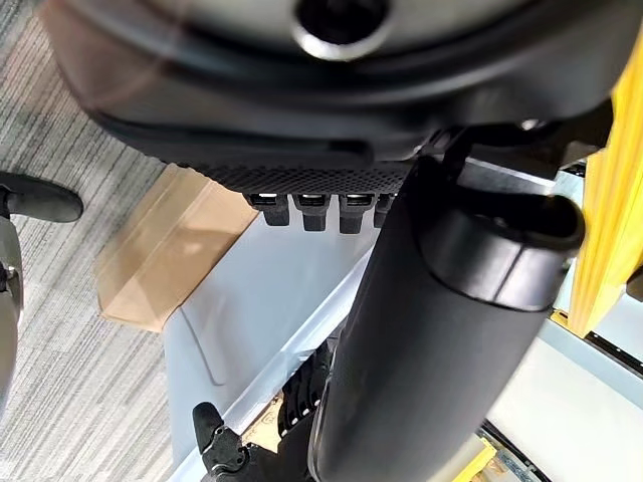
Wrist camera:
Which is farther from the spot the photo was taken from, the spot at pixel (64,191) or the spot at pixel (349,351)?
The spot at pixel (64,191), by depth.
Distance of the spot at pixel (108,292) from the lens (cm)?
I'd estimate 49.1 centimetres.
How much distance separates the camera from the spot at pixel (480,118) (cm)?
5.2 centimetres from the camera.
depth of the spot at pixel (591,188) relative to the spot at pixel (162,131), how much more
(in cm)
Roughly 30.1 centimetres.
60 centimetres: is the spot at pixel (237,328) farther than that from the camera?
No
